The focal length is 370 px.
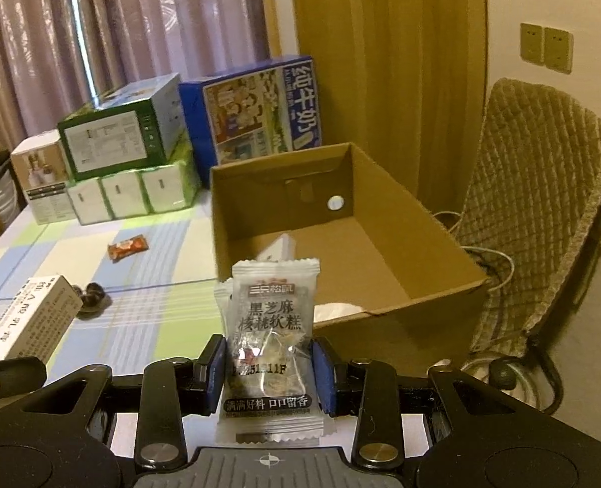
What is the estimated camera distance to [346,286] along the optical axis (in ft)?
1.581

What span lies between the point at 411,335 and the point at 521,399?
33.8cm

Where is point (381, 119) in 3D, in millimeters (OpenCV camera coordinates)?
(203, -307, 879)

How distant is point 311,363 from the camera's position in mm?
131

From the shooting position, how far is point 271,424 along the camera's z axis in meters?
0.121

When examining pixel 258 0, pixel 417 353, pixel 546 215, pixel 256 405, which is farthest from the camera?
pixel 258 0

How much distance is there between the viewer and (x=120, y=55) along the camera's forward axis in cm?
135.3

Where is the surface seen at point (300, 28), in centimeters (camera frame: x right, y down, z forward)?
(1.0, -47.6, 73.1)

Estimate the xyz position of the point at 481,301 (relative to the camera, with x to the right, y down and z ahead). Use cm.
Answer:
(15.3, 4.6, 28.6)

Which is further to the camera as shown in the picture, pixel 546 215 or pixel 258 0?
pixel 258 0

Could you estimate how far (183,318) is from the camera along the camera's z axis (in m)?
0.456

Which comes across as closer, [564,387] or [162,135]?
[162,135]

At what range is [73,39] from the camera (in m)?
1.229

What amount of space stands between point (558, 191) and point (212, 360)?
73.4 centimetres

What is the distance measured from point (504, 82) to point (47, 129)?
72.67 inches

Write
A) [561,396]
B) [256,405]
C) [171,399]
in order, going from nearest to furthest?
1. [171,399]
2. [256,405]
3. [561,396]

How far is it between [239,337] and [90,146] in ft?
2.039

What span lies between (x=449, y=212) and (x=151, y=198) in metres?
0.823

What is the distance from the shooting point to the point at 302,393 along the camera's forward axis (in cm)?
12.5

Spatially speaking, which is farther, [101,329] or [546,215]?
[546,215]

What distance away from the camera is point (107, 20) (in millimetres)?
1240

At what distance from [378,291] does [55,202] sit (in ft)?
2.194

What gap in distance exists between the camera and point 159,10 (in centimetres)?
127.0
